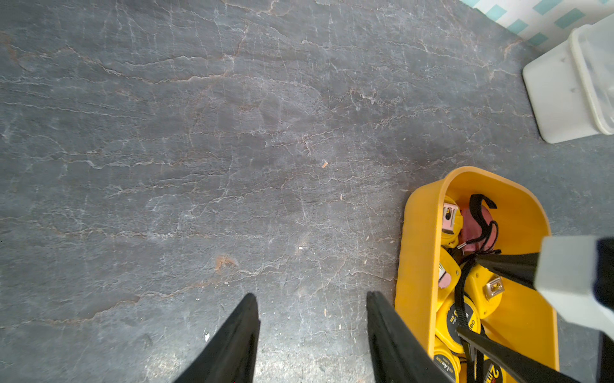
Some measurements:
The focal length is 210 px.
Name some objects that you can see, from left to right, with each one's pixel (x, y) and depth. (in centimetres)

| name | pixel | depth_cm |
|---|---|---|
| yellow tape measure | [443, 357] | 21.2 |
| yellow tape measure | [447, 321] | 22.7 |
| yellow tape measure | [449, 274] | 23.6 |
| yellow tape measure | [452, 219] | 24.7 |
| black wrist strap | [460, 304] | 23.0 |
| yellow plastic bin | [523, 322] | 24.0 |

